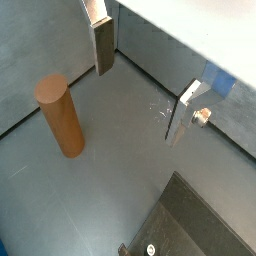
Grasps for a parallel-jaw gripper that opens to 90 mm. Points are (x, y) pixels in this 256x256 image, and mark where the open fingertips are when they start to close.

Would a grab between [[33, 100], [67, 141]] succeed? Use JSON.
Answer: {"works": true}

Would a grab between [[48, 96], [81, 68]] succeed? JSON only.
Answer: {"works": false, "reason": "finger_hits_object"}

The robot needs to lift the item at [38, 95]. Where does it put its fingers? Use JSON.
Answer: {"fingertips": [[36, 122], [80, 97]]}

